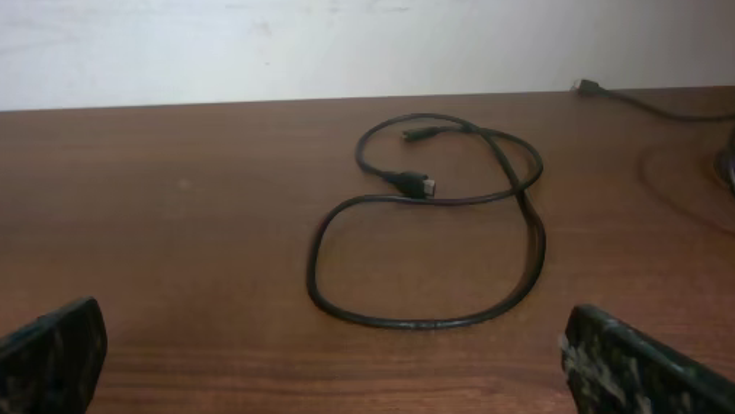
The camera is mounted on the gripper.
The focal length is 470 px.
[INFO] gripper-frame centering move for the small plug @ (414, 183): right: 0.07 metres, down: 0.12 metres
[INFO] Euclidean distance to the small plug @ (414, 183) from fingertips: 0.33 metres
